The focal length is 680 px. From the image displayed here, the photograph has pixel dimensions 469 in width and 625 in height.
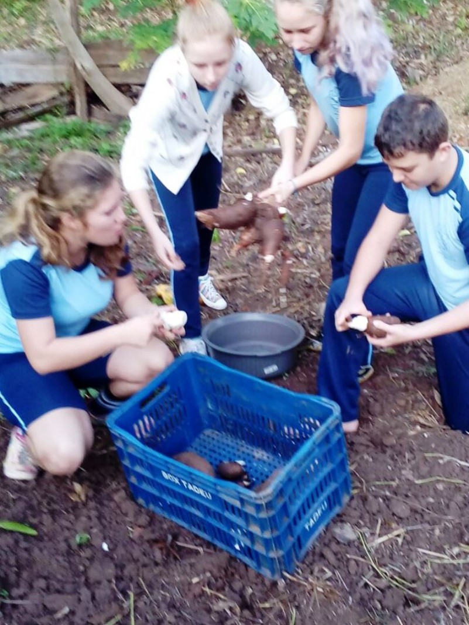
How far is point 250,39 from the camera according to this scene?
13.5 feet

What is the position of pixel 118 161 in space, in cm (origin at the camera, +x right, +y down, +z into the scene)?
(-74, -97, 435)

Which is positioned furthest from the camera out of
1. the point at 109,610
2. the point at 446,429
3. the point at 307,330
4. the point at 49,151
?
the point at 49,151

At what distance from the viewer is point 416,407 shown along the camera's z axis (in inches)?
98.5

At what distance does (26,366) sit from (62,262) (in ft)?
1.27

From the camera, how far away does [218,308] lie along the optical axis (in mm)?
3150

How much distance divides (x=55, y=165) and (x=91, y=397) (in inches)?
41.1

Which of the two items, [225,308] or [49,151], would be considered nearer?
[225,308]

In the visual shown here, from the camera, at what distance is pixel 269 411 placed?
2.25m

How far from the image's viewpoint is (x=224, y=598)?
6.18 ft

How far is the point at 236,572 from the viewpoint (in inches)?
77.0

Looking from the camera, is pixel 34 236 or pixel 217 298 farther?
pixel 217 298

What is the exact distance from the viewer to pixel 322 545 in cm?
200

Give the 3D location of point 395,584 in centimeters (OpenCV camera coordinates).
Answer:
(45, 76, 190)

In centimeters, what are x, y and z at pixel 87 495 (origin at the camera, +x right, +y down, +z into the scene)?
(-48, 60, 222)

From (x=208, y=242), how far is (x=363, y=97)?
3.36ft

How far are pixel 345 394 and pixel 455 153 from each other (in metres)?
0.86

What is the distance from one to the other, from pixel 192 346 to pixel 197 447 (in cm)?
46

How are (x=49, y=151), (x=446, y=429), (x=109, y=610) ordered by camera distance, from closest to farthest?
(x=109, y=610) → (x=446, y=429) → (x=49, y=151)

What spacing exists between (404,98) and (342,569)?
1351 millimetres

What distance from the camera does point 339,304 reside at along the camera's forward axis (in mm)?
2262

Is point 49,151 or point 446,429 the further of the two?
point 49,151

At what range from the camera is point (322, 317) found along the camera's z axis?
307 centimetres
